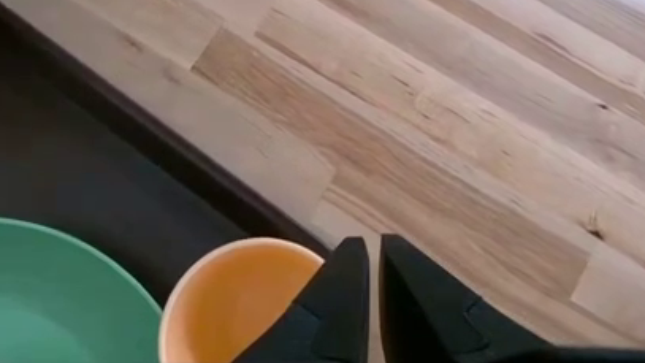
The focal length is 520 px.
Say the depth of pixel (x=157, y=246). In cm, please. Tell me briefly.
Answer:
Around 31 cm.
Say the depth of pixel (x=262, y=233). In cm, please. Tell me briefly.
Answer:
Around 32 cm.
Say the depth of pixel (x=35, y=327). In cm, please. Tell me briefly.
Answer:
Around 29 cm.
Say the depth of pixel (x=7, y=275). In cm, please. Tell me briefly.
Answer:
Around 29 cm.
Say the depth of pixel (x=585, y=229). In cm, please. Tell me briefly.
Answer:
Around 34 cm.
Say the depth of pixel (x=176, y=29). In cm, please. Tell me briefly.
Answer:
Around 35 cm.
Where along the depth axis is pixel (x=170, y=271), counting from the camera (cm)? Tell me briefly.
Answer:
Somewhere near 31 cm.
